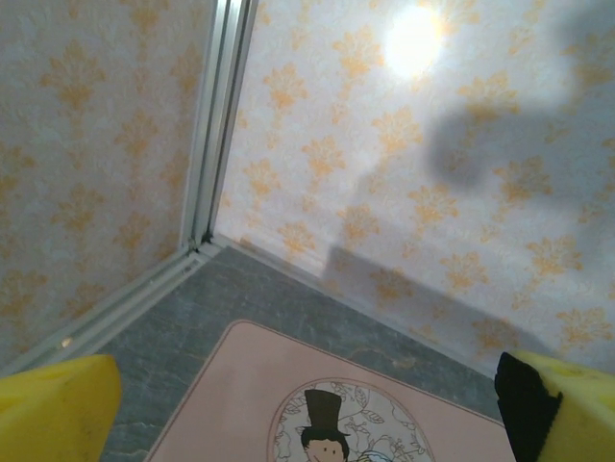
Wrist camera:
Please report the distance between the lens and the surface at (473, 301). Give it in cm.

about 47.0 cm

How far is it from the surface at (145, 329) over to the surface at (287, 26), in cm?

about 36.4 cm

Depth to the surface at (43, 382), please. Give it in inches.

about 3.0 in

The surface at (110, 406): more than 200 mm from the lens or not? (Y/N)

N

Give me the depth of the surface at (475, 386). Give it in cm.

about 44.2 cm

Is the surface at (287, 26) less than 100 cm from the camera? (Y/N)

Y

